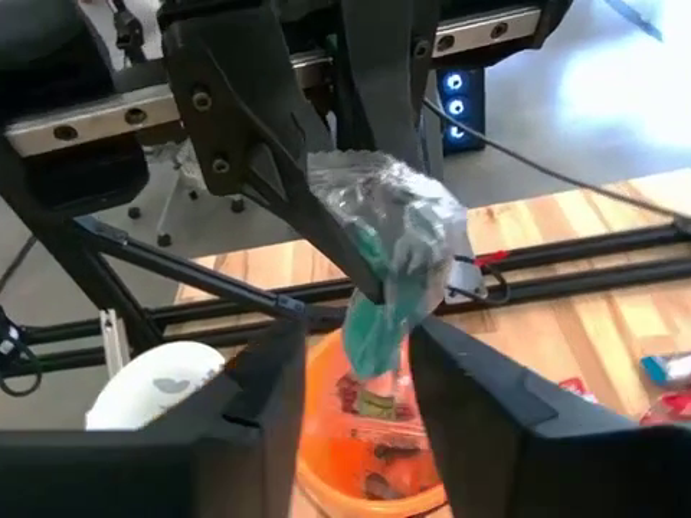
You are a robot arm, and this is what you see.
(1) Can you tell how far point (467, 144) is from the camera? In centimeters, please.
Solution: About 223 cm.
(2) Tell me the distance between the camera and point (649, 248). In centimeters, please.
Solution: Its depth is about 58 cm.
(3) Point (648, 42) or point (349, 58): which one is nearer the camera?
Solution: Point (349, 58) is the nearer one.
(4) i need the depth for point (529, 256)
In centimeters, please.
Solution: I'd say 60 cm.
(5) Point (529, 256) to point (349, 58), how far? In centimeters, please.
Solution: Around 53 cm, point to point.
(6) How much is the distance from point (648, 42) to point (467, 144)? In centimeters, please.
Solution: I get 145 cm.
(7) Point (609, 141) is how far from the camera? In centimeters, please.
Solution: 214 cm.
